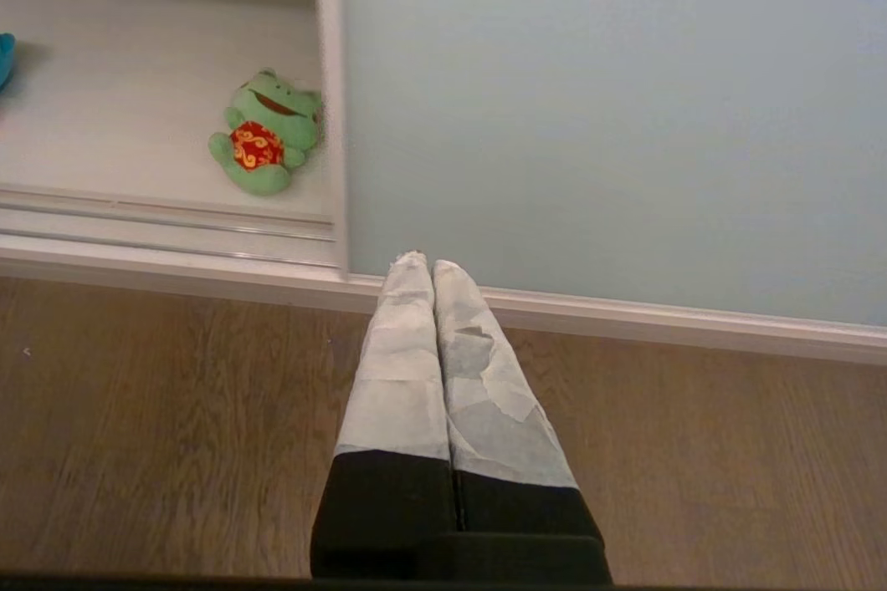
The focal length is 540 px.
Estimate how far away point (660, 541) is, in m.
0.658
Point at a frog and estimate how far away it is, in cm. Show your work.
Position in the image: (269, 143)
Edges: (239, 186), (293, 85)
Size in the image = √((293 − 239)² + (186 − 85)²) = 115 px
Physical size ≈ 16.1 cm
Depth = focal length × physical size / size in the image = 540 × 16.1 / 115 = 75.6 cm
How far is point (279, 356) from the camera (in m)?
0.734
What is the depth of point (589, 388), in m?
0.736
